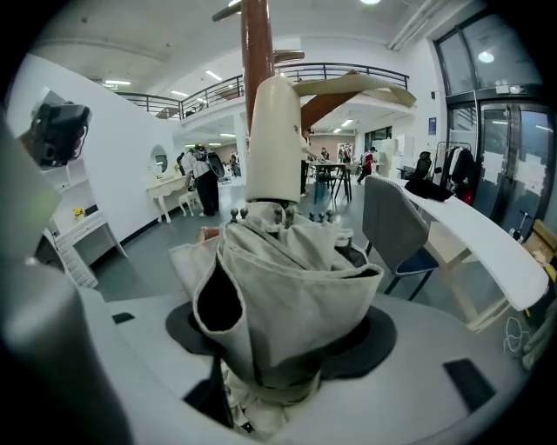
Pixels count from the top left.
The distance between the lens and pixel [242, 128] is three hundred forty centimetres.
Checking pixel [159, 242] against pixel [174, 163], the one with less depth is pixel [159, 242].
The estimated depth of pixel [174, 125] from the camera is three hundred thirty-three centimetres.
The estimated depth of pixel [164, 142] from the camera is two hundred eight centimetres.
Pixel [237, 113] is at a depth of three hundred thirteen centimetres.
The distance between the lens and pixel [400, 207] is thirty-eight centimetres.
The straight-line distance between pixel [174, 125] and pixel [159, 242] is four hundred fifty centimetres.
